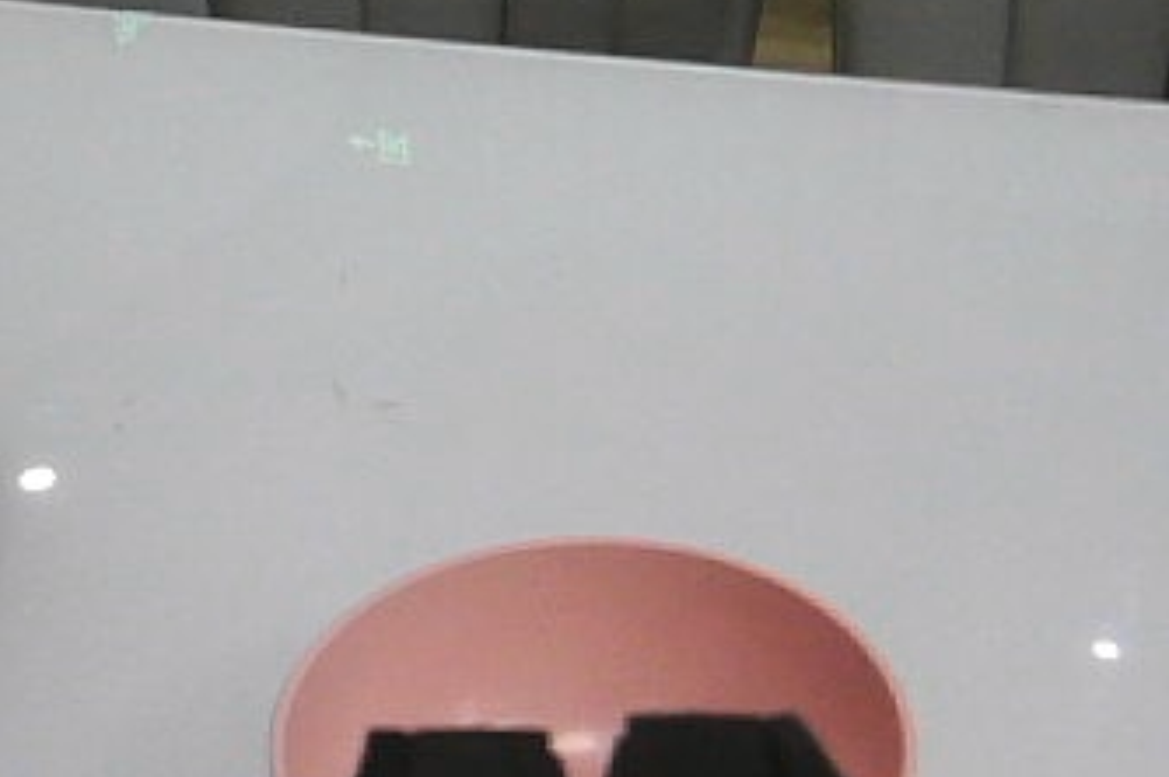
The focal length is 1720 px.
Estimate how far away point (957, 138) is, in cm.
82.6
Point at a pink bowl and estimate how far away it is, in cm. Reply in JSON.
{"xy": [589, 649], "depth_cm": 43.0}
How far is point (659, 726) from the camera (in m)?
0.12
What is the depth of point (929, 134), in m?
0.83
